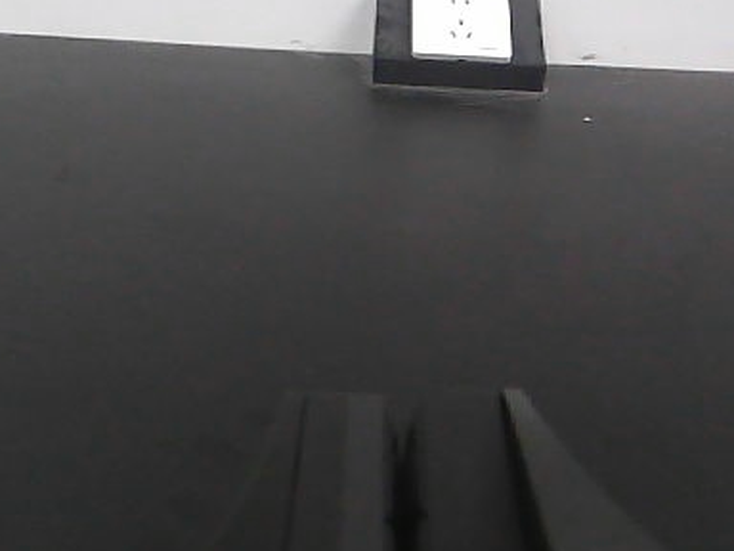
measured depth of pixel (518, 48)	790 mm
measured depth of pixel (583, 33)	861 mm
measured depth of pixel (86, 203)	566 mm
